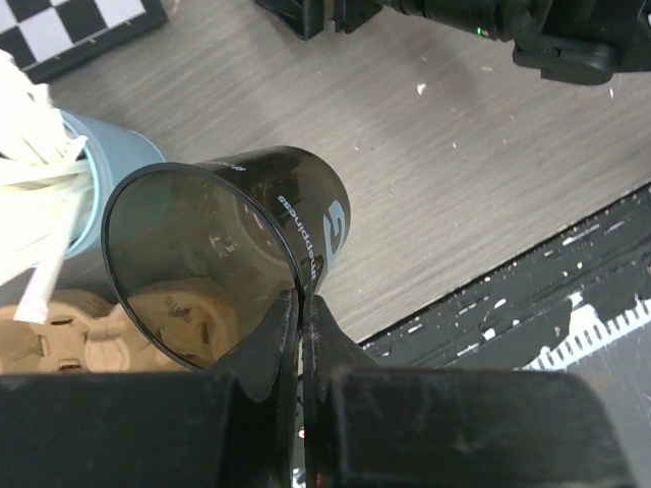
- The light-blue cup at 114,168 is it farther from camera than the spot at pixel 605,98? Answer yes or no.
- no
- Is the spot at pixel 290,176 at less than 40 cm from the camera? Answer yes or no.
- yes
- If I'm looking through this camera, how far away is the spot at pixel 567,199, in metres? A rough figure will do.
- The spot at pixel 567,199 sits about 0.45 m away.
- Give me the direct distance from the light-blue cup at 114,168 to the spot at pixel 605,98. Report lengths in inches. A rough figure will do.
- They're about 18 in apart.
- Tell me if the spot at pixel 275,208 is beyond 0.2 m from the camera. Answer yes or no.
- no
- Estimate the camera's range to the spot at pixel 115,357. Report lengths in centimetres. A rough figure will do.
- Its depth is about 36 cm.
